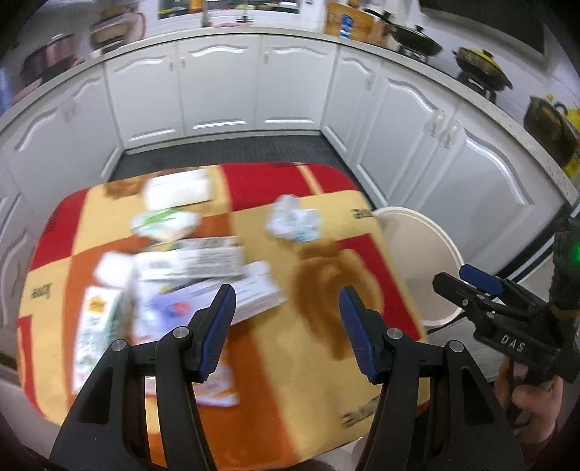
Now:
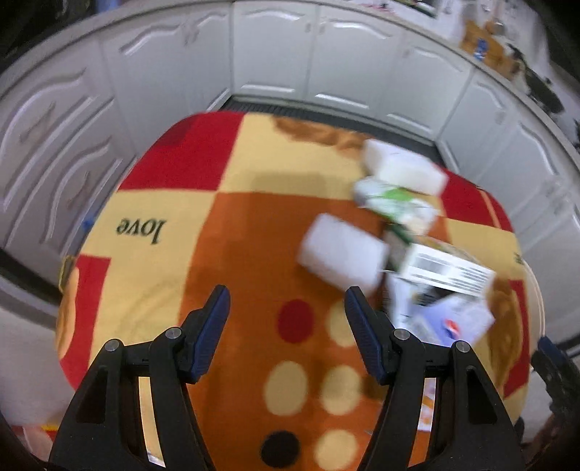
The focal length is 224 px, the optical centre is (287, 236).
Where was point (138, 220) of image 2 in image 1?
[39, 287]
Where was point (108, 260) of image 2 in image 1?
[30, 316]
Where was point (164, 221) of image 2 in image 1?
[51, 283]
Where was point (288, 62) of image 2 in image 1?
[162, 104]
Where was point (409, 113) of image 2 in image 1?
[285, 113]
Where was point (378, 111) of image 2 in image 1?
[255, 121]
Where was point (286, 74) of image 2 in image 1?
[163, 116]
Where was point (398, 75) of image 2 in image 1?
[264, 81]
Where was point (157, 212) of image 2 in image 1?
[46, 279]
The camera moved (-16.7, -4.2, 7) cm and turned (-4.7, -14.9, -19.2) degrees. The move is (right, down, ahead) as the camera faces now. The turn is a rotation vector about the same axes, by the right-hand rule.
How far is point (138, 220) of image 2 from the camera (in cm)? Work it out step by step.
Match in image 1: (39, 287)
Lens distortion: too large to triangulate
Estimated depth ≈ 18.0 cm
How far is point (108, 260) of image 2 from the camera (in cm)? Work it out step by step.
Match in image 1: (30, 316)
Lens distortion: too large to triangulate
Estimated depth ≈ 15.6 cm
